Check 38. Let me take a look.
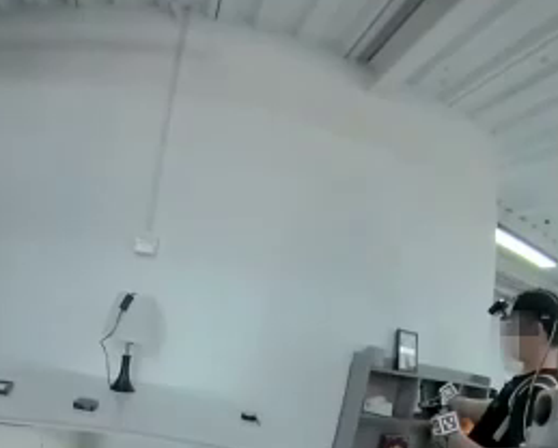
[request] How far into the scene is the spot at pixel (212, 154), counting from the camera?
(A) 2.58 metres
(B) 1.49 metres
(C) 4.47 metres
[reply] (B) 1.49 metres
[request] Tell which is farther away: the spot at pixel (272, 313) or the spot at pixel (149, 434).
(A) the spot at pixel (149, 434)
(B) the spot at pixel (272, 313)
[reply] (B) the spot at pixel (272, 313)
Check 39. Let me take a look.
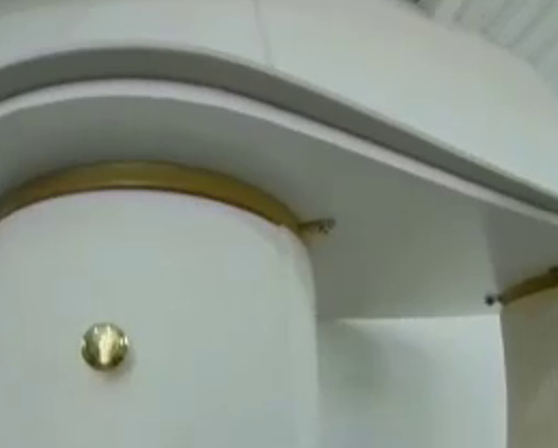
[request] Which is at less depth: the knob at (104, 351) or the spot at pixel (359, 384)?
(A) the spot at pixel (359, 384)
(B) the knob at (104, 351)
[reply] (B) the knob at (104, 351)
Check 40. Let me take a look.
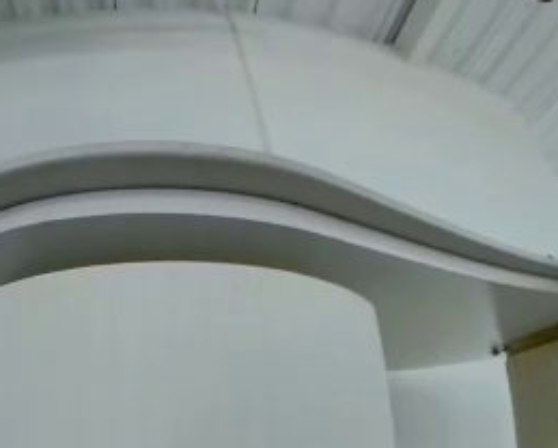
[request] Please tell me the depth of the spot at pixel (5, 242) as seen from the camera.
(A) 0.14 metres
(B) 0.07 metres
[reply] (A) 0.14 metres
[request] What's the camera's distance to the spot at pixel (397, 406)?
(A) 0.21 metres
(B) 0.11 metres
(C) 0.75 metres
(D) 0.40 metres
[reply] (C) 0.75 metres
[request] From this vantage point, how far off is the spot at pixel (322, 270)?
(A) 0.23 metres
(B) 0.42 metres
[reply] (A) 0.23 metres
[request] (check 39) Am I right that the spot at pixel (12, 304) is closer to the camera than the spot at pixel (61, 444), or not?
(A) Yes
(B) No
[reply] (B) No
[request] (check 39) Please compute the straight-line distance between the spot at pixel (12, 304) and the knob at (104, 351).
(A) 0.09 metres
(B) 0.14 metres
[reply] (A) 0.09 metres
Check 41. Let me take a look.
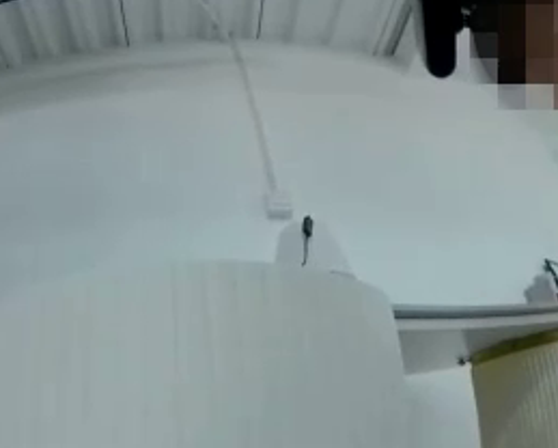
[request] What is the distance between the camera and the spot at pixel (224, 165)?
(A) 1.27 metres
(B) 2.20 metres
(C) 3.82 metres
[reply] (A) 1.27 metres
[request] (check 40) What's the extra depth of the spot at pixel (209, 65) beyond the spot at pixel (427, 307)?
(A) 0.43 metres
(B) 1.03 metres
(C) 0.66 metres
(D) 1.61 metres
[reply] (B) 1.03 metres
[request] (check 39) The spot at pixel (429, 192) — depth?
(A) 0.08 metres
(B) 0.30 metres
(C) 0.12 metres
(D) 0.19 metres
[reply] (B) 0.30 metres
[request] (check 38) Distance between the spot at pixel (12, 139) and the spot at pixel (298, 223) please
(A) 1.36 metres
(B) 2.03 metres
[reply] (A) 1.36 metres
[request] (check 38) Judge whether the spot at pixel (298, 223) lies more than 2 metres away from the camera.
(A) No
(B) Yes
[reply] (A) No
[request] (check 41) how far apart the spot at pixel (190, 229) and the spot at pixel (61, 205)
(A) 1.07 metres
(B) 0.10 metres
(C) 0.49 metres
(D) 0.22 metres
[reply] (C) 0.49 metres
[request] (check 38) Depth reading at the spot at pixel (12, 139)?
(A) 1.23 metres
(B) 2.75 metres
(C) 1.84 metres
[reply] (A) 1.23 metres
